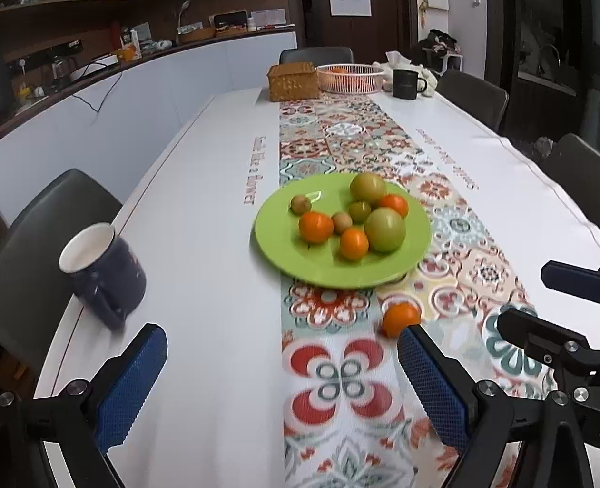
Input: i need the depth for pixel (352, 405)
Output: 0.210 m
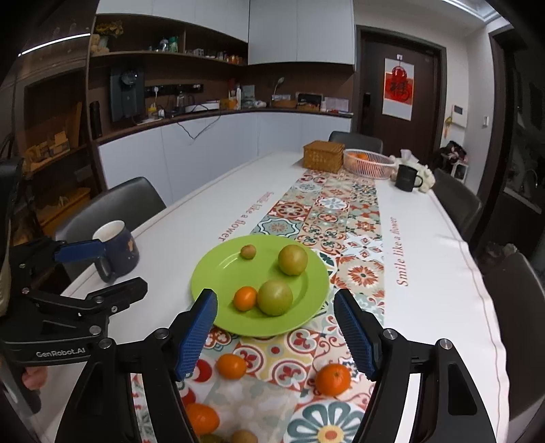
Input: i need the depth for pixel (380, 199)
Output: 0.635 m
